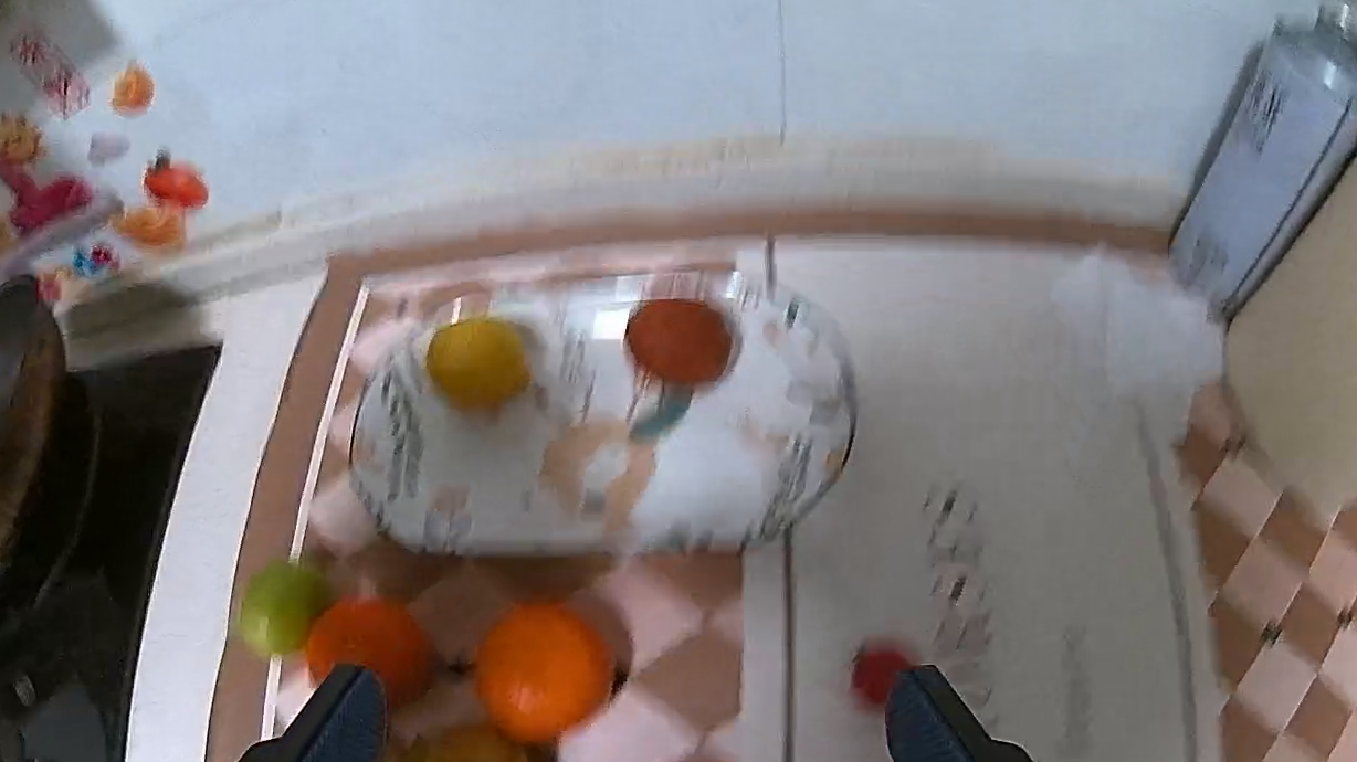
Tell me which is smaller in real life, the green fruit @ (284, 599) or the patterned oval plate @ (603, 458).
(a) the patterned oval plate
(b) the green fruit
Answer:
(b)
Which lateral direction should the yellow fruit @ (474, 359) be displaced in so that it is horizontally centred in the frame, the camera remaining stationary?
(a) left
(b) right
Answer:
(b)
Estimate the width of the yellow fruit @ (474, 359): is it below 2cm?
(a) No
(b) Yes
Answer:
(a)
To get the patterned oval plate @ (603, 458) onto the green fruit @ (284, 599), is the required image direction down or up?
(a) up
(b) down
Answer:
(b)
